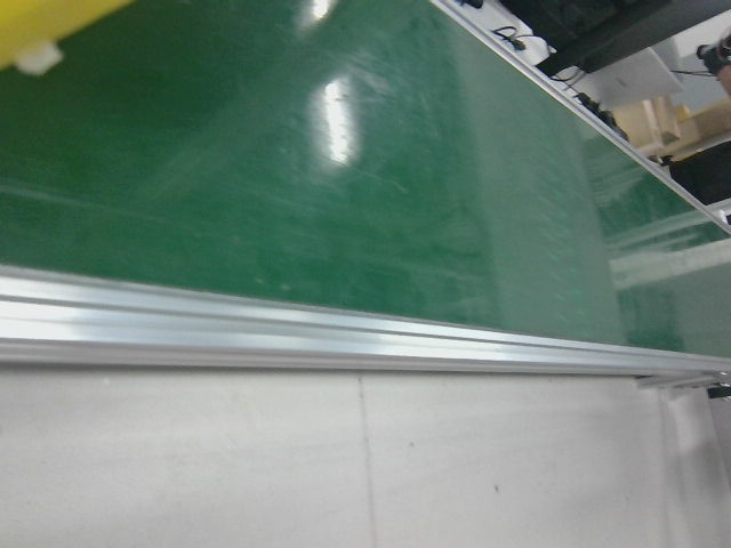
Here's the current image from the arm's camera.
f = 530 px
Q: 41 cm: is the spot at 374,480 farther than that from the camera? (Y/N)
A: Y
Q: How far is the spot at 146,460 from me, looking through this camera (centimeters)? A rough figure will do.
A: about 39 cm
Q: Need depth of the spot at 122,451 from the camera. Use centimeters. A rough figure will do.
A: about 38 cm
Q: How far is the spot at 122,451 from the spot at 374,480 (centimeters)? A rough figure will do.
A: about 27 cm
Q: closer to camera: the spot at 50,426 or the spot at 660,528?
A: the spot at 50,426
Q: Give me the depth of the spot at 125,481. Use centimeters. A rough figure will do.
A: about 38 cm
Q: Roughly how far is the spot at 125,481 from the spot at 660,528 in the actual scene (centimeters)? A rough figure will do.
A: about 101 cm
Q: What depth would a depth sensor at the camera report for the spot at 224,451 (centimeters)? A rough figure will do.
A: about 44 cm
